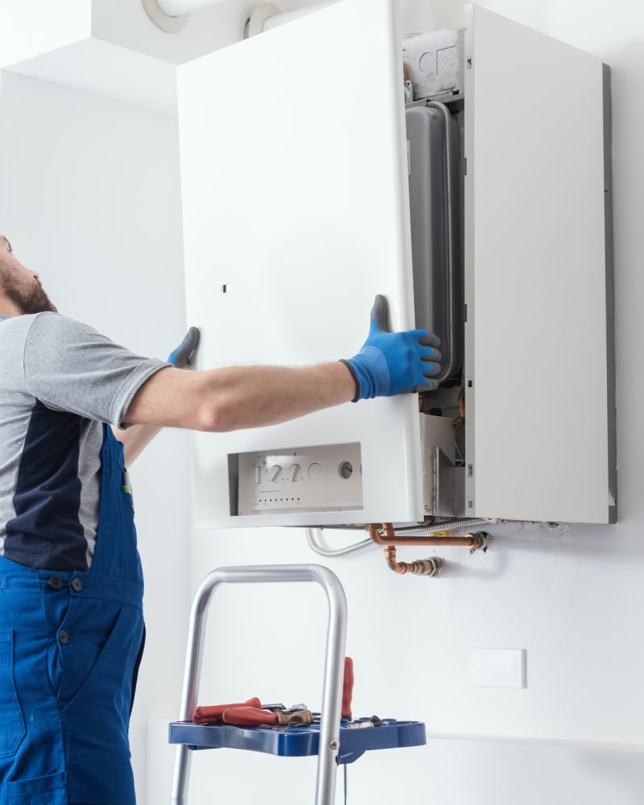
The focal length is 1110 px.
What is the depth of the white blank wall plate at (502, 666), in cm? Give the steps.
Endpoints: (473, 668), (526, 668)
Actual size ≈ 11.1 cm
Apparent size = 526 - 473 = 53 px
Distance = focal length × actual size / apparent size = 1110 × 11.1 / 53 = 232.5 cm
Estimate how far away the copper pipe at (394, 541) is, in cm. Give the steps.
Endpoints: (369, 536), (488, 539)
Actual size ≈ 24.2 cm
Apparent size = √((488 - 369)² + (539 - 536)²) = 119 px
Distance = focal length × actual size / apparent size = 1110 × 24.2 / 119 = 225.7 cm
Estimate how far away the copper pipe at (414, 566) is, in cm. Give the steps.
Endpoints: (384, 554), (441, 569)
Actual size ≈ 12.7 cm
Apparent size = √((441 - 384)² + (569 - 554)²) = 59 px
Distance = focal length × actual size / apparent size = 1110 × 12.7 / 59 = 238.9 cm
